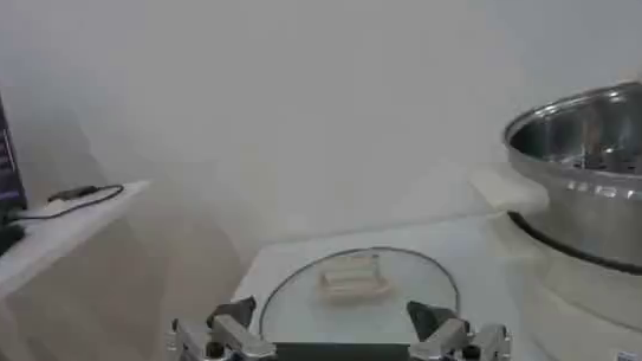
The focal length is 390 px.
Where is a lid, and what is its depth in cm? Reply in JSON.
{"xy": [341, 301], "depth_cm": 58.3}
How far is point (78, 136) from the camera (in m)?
0.830
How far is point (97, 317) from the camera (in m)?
1.068
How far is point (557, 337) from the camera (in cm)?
37.2
